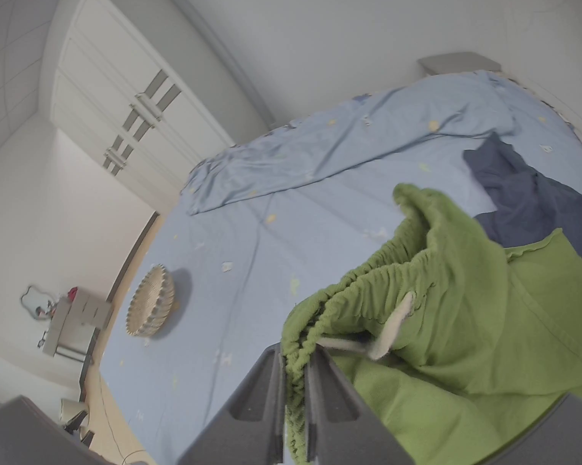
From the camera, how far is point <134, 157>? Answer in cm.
Close to 137.6 centimeters.
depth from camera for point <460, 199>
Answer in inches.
Estimated at 12.5 inches.
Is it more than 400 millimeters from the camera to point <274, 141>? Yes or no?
yes
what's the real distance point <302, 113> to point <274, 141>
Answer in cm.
Around 80.1 centimeters, point to point.
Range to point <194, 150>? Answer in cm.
Close to 127.0 centimeters.
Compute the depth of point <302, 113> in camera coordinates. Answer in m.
Its depth is about 1.419 meters.
